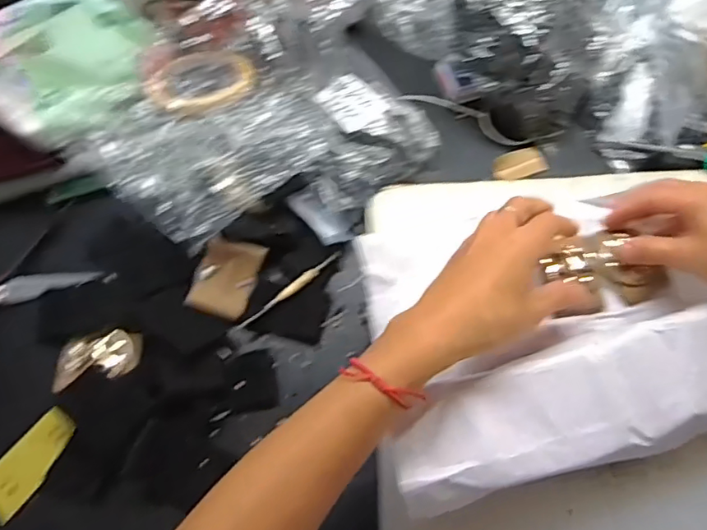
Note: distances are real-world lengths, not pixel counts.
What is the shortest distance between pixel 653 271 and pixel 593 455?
0.516 feet

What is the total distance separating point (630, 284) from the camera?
376mm

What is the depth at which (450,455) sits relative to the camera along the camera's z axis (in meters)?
0.31

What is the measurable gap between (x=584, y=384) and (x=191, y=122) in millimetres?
381

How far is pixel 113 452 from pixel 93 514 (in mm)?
45

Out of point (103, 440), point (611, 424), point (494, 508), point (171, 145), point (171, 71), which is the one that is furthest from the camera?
point (171, 71)

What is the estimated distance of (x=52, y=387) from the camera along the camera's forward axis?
1.477ft

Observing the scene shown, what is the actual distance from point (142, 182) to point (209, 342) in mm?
138

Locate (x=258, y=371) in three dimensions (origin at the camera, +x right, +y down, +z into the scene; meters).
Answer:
(-0.070, 0.081, 0.448)

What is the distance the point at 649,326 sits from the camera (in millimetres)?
325

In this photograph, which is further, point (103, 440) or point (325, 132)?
point (325, 132)

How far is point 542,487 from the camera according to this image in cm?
34.4

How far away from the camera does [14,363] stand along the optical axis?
471 mm

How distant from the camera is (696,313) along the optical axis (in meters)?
0.32

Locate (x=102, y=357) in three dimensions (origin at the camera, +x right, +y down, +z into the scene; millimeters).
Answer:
(-185, 68, 455)

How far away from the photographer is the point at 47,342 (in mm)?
476

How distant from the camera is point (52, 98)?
503mm

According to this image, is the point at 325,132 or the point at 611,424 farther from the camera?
the point at 325,132

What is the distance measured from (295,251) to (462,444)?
8.77 inches

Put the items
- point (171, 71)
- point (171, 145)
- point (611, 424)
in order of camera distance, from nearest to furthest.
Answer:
1. point (611, 424)
2. point (171, 145)
3. point (171, 71)

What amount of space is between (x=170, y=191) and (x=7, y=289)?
0.15 meters

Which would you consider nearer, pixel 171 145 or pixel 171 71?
pixel 171 145

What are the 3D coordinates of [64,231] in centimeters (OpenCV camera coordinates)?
(-24.6, -3.2, 52.4)
